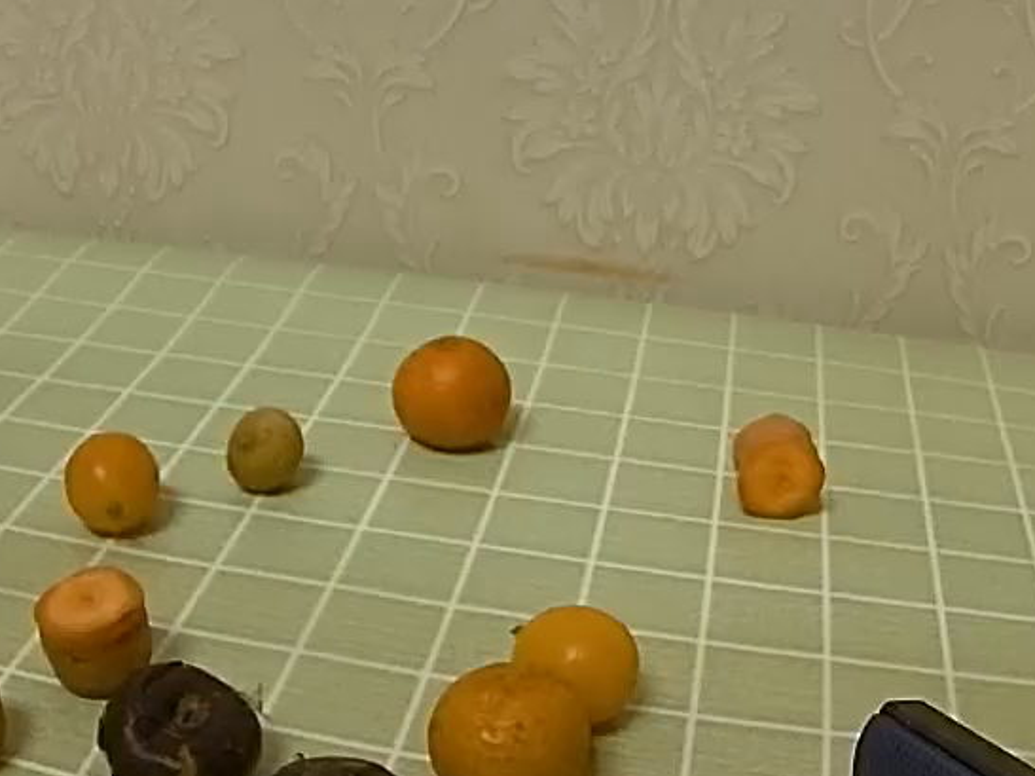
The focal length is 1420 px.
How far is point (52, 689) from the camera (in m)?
0.39
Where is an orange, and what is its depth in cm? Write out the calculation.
Pixel: (505, 733)
Edges: (427, 739), (590, 739)
Size in the image = 590 - 427 = 163 px
Real size ≈ 4.0 cm
Depth = focal length × real size / size in the image = 1420 × 4.0 / 163 = 34.8 cm
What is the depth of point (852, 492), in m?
0.49
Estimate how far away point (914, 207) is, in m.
0.61
